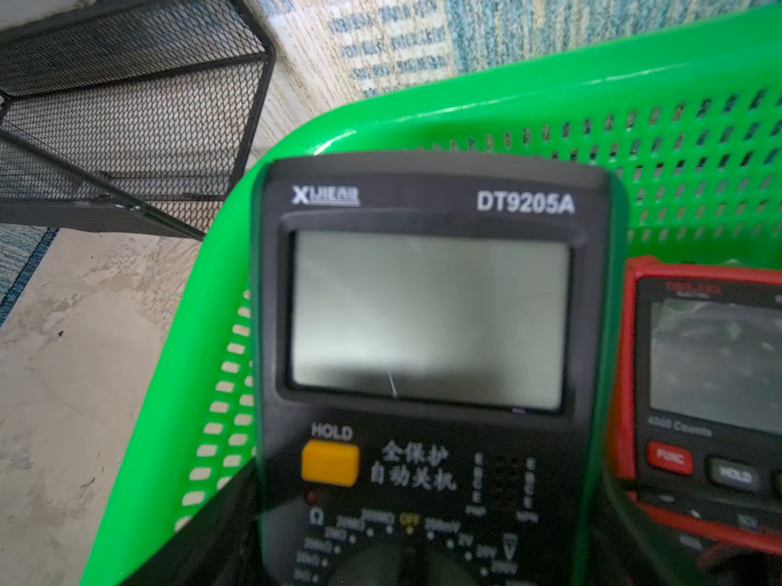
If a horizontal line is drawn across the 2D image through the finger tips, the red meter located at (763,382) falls above it.
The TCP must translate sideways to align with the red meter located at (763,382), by 11.0 centimeters right.
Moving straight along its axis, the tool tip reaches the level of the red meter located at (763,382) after 2.2 centimeters.
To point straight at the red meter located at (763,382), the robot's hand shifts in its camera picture up.
